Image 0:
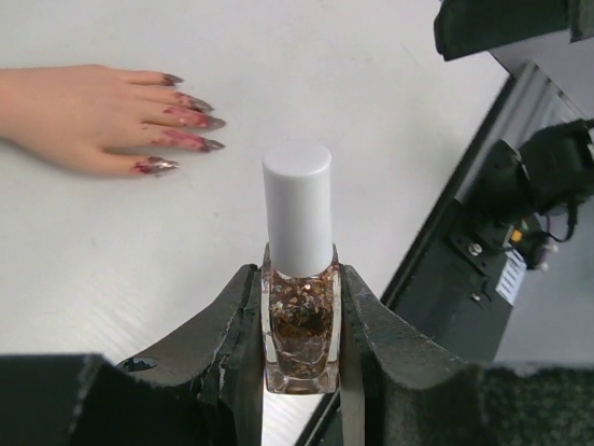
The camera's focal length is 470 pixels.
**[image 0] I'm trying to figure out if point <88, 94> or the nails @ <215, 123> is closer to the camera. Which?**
point <88, 94>

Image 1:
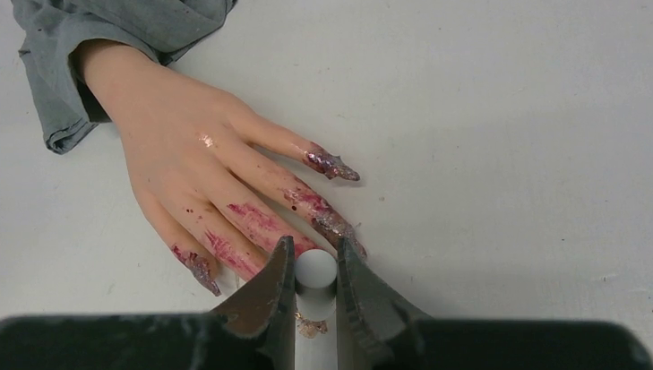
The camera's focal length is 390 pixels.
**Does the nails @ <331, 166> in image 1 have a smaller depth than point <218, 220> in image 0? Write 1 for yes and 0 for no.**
1

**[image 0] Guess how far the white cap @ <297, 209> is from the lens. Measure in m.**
0.105

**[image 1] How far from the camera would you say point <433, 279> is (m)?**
0.162

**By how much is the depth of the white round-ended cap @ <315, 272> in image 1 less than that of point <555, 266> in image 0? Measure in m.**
0.466

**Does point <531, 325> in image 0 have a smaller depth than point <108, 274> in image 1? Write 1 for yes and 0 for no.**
0

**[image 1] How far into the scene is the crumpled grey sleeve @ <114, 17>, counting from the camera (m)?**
0.254

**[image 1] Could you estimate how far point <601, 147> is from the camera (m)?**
0.157

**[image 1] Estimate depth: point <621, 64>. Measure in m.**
0.168

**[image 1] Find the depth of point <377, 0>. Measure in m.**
0.241

